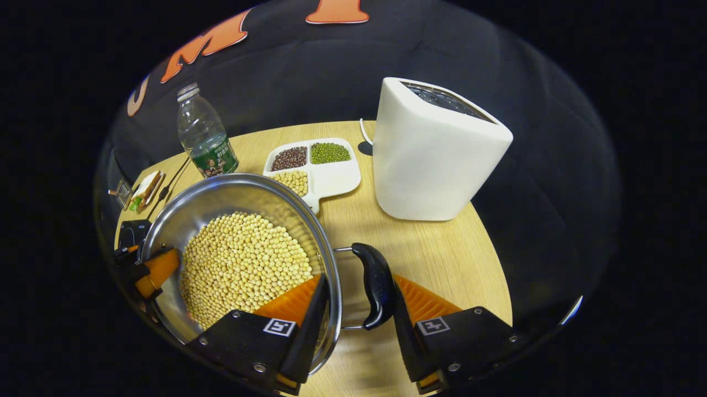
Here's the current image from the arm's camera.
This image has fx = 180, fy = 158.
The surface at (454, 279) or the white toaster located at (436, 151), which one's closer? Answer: white toaster located at (436, 151)
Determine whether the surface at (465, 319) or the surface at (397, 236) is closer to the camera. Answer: surface at (465, 319)
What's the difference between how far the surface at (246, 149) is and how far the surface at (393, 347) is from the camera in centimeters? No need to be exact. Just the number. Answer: 20
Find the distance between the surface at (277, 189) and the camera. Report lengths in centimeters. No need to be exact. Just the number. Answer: 16
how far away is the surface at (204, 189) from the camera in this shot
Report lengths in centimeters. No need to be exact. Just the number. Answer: 16
